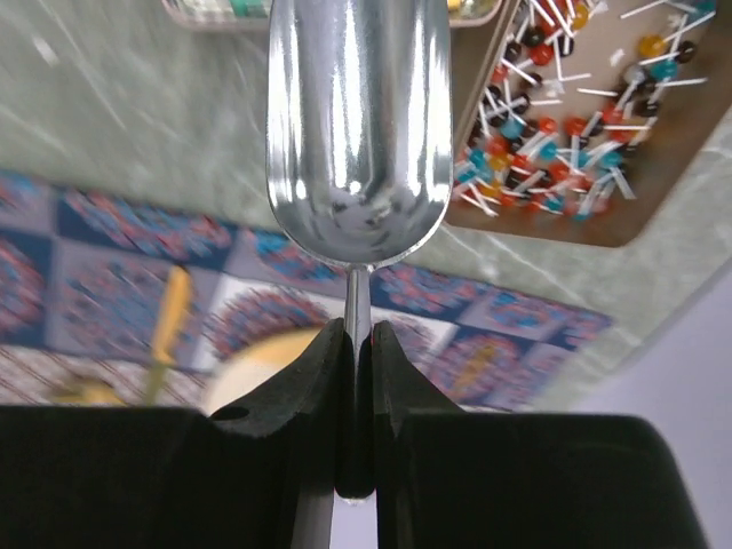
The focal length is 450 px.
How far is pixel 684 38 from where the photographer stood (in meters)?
0.318

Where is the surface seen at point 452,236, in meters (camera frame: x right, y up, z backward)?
(0.067, 0.031, -0.388)

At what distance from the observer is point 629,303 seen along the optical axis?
50.3cm

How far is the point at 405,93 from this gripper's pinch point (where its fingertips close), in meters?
0.074

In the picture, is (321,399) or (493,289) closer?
(321,399)

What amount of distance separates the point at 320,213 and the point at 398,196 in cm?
2.2

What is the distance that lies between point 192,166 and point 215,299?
11.7 cm

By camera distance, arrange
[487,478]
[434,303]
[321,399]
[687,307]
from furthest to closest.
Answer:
[687,307], [434,303], [321,399], [487,478]

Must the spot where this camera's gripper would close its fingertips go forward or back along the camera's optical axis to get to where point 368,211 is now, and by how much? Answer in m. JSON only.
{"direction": "back", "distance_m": 0.024}

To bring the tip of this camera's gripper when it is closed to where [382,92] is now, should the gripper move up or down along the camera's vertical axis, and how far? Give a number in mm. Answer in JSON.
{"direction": "up", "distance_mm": 66}

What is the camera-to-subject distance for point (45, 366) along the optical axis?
37.8 centimetres

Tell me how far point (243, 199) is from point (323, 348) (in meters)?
0.242

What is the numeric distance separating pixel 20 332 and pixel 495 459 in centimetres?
43.3

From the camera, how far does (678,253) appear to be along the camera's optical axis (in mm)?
468

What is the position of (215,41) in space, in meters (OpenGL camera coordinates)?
(-0.094, 0.136, -0.263)

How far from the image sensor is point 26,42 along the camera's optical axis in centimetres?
24.4

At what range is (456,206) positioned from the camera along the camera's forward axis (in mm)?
342

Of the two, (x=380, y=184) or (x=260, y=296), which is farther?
(x=260, y=296)

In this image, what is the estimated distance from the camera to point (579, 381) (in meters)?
0.579

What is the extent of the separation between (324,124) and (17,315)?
0.349 m

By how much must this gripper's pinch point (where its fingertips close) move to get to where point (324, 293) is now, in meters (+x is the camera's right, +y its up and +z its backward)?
(-0.039, 0.000, -0.246)

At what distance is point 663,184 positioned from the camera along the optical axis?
0.339 metres

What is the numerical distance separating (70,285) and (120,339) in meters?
0.064

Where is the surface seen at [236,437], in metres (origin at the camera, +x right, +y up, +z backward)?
(-0.013, -0.015, -0.040)

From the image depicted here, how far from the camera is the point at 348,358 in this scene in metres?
0.113

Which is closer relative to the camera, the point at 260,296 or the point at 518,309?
the point at 260,296

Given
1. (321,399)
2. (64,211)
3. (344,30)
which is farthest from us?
(64,211)
